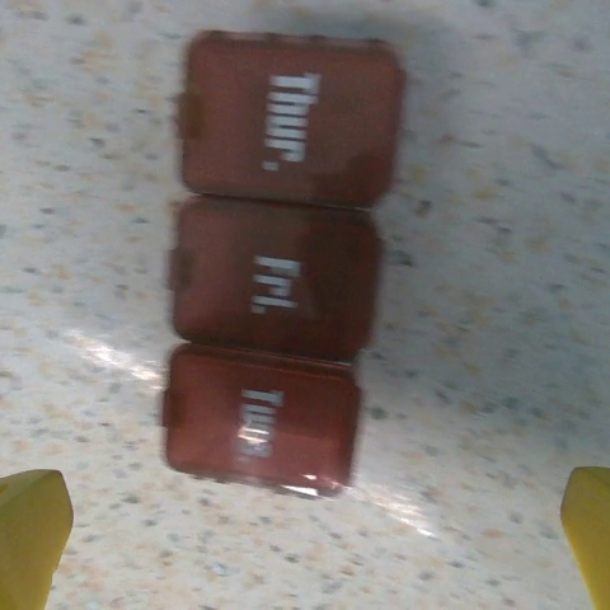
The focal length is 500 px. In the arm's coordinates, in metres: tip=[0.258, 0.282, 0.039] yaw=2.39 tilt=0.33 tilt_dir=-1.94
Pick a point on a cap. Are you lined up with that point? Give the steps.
Cap: pixel (289, 117)
Spot straight below the gripper: (318, 478)
Error right in the image ≈ -0.004 m
Error up in the image ≈ 0.069 m
Image right, in the arm's axes = (cos(yaw), sin(yaw)) = (cos(2.39), sin(2.39)) = (-0.731, 0.683)
Image up, in the arm's axes = (-sin(yaw), cos(yaw)) = (-0.683, -0.731)
Move = error right × image right + error up × image up = -0.004 × (-0.731, 0.683) + 0.069 × (-0.683, -0.731) = (-0.044, -0.053) m
Goal = tip + move = (0.258, 0.282) + (-0.044, -0.053) = (0.214, 0.229) m
Distance to move = √((-0.044)² + (-0.053)²) = 0.069 m
Lined up (within 0.02 m)? 0.069 ≥ 0.02, so no
